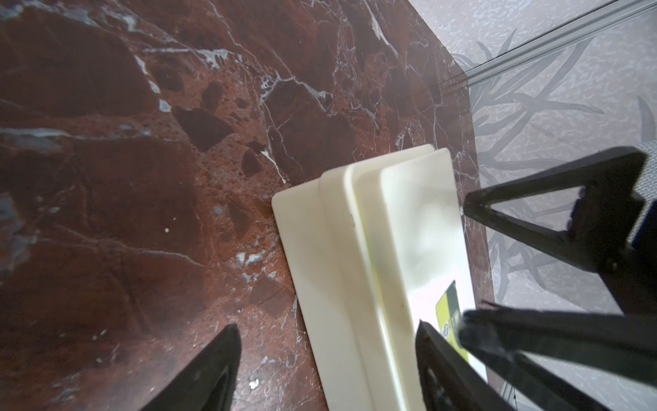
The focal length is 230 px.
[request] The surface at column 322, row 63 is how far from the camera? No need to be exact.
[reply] about 22 cm
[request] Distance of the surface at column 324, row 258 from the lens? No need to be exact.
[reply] about 13 cm
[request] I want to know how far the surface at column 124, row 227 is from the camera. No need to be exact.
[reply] about 11 cm
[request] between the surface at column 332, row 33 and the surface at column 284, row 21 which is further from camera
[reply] the surface at column 332, row 33
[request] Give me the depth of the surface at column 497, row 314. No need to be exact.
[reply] about 7 cm
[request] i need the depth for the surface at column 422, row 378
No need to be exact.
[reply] about 9 cm
